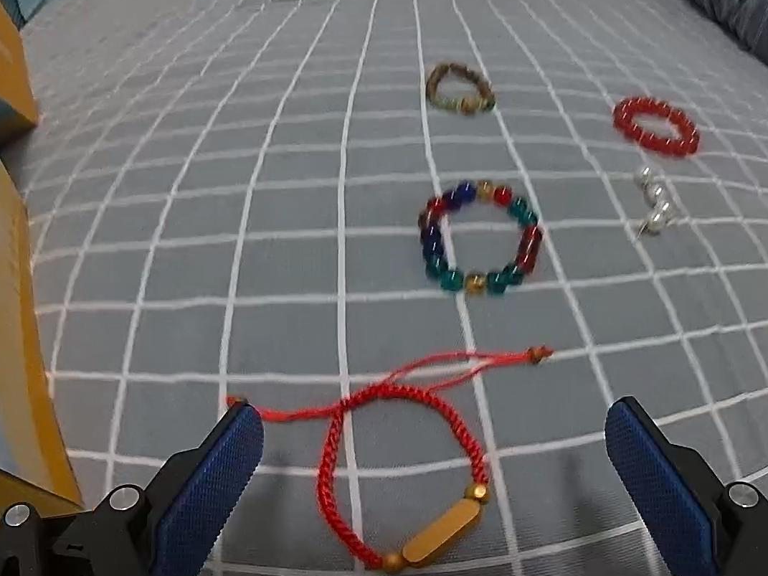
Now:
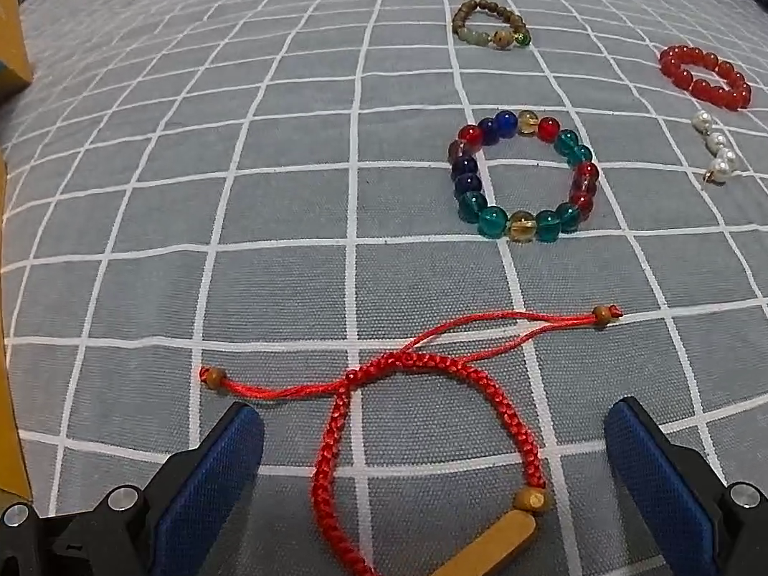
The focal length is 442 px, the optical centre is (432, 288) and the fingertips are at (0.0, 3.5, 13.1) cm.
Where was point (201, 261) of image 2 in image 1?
[222, 312]
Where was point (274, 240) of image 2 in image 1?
[280, 295]
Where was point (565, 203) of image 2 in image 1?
[511, 263]
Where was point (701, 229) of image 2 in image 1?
[632, 276]
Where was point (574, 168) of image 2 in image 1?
[521, 231]
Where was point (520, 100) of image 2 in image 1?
[481, 166]
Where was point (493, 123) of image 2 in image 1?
[455, 195]
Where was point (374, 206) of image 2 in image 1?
[359, 267]
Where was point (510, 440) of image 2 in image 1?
[462, 448]
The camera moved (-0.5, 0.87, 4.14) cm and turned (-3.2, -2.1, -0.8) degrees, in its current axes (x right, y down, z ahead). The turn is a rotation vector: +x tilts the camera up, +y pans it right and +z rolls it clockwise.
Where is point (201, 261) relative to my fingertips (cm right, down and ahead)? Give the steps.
Match in image 1: (222, 312)
Lens distortion: large, but it has little effect on this depth
Without the rotation = (222, 312) rotated by (3.2, 2.1, 0.8) degrees = (242, 284)
Shift in x = 242 - 201 = 41 px
Pixels from centre = 242 - 432 = -190 px
Depth = (focal length · move right - pixels from centre · move ahead) / shift = (442 · (-0.5) - (-190) · 4.14) / 41 = (-221 - (-786.6)) / 41 = 565.6 / 41 = 13.8 cm
Right of the camera ≈ -8.0 cm
Down from the camera ≈ -1.0 cm
From the fingertips = (right, down, depth) - fingertips = (-8.0, -1.0, 13.8) - (0.0, 3.5, 13.1) = (-8.0, -4.5, 0.7) cm
Between the fingers? no
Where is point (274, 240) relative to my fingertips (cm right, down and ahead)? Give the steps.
Match in image 1: (280, 295)
Lens distortion: too large to triangulate
Estimated depth ≈ 14.3 cm
Right of the camera ≈ -5.4 cm
Down from the camera ≈ -1.6 cm
From the fingertips = (right, down, depth) - fingertips = (-5.4, -1.6, 14.3) - (0.0, 3.5, 13.1) = (-5.4, -5.1, 1.2) cm
Between the fingers? no
